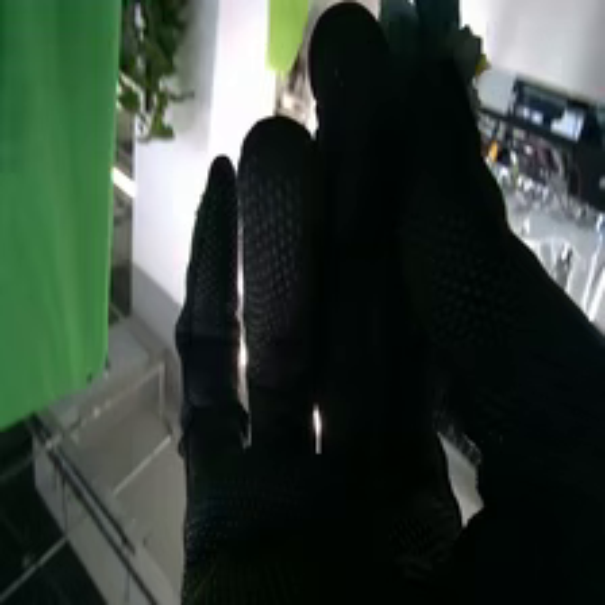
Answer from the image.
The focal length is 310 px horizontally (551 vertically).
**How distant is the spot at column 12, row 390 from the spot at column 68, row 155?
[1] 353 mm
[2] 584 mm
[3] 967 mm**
2

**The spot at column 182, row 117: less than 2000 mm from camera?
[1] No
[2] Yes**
1

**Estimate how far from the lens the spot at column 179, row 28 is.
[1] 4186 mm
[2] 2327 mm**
2

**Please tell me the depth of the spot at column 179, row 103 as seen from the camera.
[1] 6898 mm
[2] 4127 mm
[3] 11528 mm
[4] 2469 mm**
4

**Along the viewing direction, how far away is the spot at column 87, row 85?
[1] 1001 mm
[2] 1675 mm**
1

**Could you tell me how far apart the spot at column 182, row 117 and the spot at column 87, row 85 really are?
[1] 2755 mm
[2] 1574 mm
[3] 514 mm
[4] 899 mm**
2

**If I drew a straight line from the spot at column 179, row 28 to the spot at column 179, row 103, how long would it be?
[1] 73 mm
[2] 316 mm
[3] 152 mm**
2

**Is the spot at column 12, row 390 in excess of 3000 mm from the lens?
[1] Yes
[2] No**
2

